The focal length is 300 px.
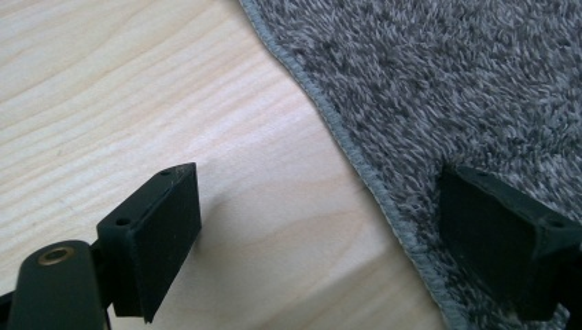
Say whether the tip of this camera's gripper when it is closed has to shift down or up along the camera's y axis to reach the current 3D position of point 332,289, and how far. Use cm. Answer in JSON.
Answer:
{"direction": "down", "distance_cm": 3.3}

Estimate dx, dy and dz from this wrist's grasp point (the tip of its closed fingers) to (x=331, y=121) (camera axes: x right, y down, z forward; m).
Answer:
(0.006, -0.024, 0.002)

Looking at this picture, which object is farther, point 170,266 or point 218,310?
point 218,310

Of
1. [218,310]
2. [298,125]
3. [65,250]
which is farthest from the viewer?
[298,125]

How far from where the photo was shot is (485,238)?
0.07 m

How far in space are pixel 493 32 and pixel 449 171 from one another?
0.217 feet

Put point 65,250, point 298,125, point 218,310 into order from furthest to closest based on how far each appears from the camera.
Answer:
point 298,125, point 218,310, point 65,250

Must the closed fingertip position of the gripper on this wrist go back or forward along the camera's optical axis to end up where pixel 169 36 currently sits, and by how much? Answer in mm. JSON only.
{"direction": "forward", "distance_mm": 22}

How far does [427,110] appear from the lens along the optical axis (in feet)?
0.33

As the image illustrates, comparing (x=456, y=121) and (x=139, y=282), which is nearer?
(x=139, y=282)

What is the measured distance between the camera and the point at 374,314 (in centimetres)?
9.4

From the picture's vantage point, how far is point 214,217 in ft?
0.35

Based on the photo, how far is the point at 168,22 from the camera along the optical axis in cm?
13.9

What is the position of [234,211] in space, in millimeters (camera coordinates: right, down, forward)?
(-21, 16, 107)

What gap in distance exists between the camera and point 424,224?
8.9 cm

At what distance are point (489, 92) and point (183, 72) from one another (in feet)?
0.39

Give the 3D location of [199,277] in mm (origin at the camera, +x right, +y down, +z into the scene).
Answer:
(-31, 38, 100)

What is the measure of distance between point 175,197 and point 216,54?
0.08 metres

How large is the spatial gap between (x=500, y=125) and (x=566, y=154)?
0.070ft

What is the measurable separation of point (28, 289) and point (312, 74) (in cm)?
10.8

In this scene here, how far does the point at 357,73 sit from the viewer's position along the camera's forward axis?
0.360 ft

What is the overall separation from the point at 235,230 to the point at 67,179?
0.227 feet

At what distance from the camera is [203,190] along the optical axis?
11.0 centimetres

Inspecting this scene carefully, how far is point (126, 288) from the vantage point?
0.06 meters

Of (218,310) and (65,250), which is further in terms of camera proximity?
(218,310)

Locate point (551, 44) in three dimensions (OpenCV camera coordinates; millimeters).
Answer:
(95, -44, 108)

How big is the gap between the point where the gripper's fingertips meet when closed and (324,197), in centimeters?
0.8
